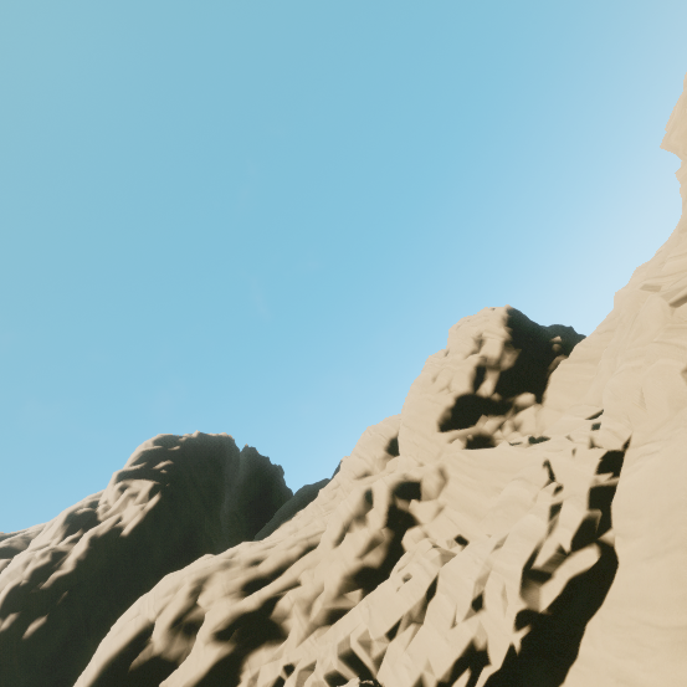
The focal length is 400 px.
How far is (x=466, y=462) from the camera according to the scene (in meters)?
21.8

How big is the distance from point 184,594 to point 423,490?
17081 mm

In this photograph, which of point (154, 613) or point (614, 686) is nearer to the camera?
point (614, 686)

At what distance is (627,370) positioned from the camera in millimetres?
14306

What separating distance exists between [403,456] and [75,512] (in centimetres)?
4380

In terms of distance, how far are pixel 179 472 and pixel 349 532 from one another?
36544 mm

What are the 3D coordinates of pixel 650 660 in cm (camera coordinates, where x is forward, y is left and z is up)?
(921, -696, -724)

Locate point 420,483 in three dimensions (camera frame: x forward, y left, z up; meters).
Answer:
(23.03, -4.39, -8.18)

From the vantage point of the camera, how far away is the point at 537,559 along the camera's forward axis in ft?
42.5

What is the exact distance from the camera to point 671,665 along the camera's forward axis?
336 inches

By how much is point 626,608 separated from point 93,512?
54.3 metres

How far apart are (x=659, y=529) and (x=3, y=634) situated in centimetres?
5168

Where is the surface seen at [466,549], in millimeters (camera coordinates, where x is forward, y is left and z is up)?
(17433, -5329, -9064)

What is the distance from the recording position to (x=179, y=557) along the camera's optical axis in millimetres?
42262

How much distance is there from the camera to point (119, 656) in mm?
23711

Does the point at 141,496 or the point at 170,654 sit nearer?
the point at 170,654

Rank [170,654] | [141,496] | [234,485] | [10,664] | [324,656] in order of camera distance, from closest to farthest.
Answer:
[324,656] → [170,654] → [10,664] → [141,496] → [234,485]

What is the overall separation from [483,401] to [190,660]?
2351cm

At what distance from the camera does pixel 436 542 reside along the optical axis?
19934mm

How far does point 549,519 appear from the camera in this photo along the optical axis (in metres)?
14.0

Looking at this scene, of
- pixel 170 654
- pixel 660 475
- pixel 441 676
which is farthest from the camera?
pixel 170 654

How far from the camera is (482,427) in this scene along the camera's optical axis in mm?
25470

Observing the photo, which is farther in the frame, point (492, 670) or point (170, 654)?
point (170, 654)
